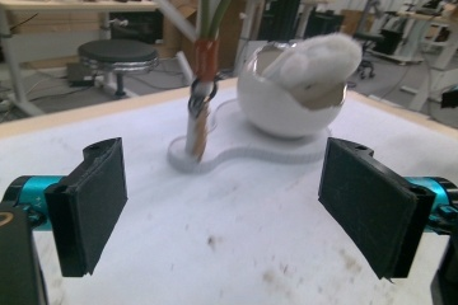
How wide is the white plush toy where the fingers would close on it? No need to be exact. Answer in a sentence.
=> To grasp the white plush toy, the gripper must open about 89 millimeters.
